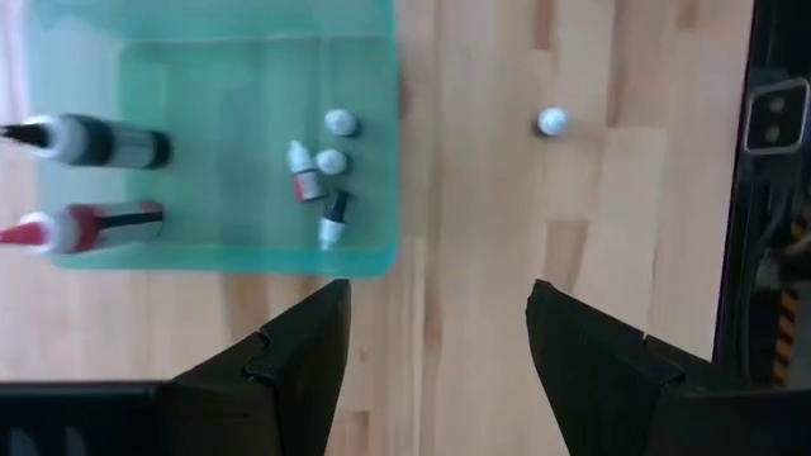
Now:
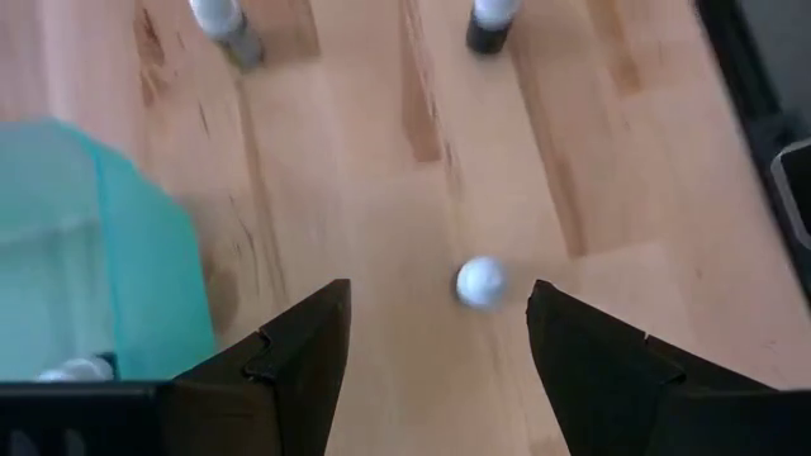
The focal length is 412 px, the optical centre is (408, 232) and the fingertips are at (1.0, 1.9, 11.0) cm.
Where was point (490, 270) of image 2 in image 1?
[560, 114]
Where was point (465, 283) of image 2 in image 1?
[543, 119]
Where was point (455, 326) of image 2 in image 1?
[527, 148]
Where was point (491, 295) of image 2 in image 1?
[553, 131]
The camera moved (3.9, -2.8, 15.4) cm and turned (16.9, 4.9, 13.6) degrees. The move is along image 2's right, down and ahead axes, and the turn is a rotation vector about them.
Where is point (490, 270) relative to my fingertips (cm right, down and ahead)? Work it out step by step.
Same point in image 1: (560, 114)
Lens distortion: small
Corrected for the turn = (560, 114) rotated by (-16.9, -4.9, -13.6) degrees = (499, 213)
Disparity in y = 213 - 270 = -57 px
Pixels from centre = 213 - 232 = -19 px
Depth = (focal length * move down - pixels from centre * move ahead) / disparity = (412 * (-2.8) - (-19) * 15.4) / (-57) = (-1153.6 - (-292.6)) / (-57) = -861 / (-57) = 15.1 cm
Right of the camera = (x - centre x) * depth / focal length = (490 - 408) * 15.1 / 412 = 3.0 cm
Down from the camera = (y - centre y) * depth / focal length = (270 - 232) * 15.1 / 412 = 1.4 cm
From the fingertips = (right, down, depth) - fingertips = (3.0, 1.4, 15.1) - (1.0, 1.9, 11.0) = (2.0, -0.5, 4.1) cm
Is that point where the fingertips would close? no
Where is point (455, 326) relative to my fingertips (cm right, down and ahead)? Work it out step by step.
Same point in image 1: (527, 148)
Lens distortion: small
Corrected for the turn = (527, 148) rotated by (-16.9, -4.9, -13.6) degrees = (480, 250)
Disparity in y = 250 - 326 = -76 px
Pixels from centre = 250 - 232 = 18 px
Depth = (focal length * move down - pixels from centre * move ahead) / disparity = (412 * (-2.8) - 18 * 15.4) / (-76) = (-1153.6 - 277.2) / (-76) = -1430.8 / (-76) = 18.8 cm
Right of the camera = (x - centre x) * depth / focal length = (455 - 408) * 18.8 / 412 = 2.1 cm
Down from the camera = (y - centre y) * depth / focal length = (326 - 232) * 18.8 / 412 = 4.3 cm
From the fingertips = (right, down, depth) - fingertips = (2.1, 4.3, 18.8) - (1.0, 1.9, 11.0) = (1.1, 2.4, 7.8) cm
Is that point where the fingertips would close? no
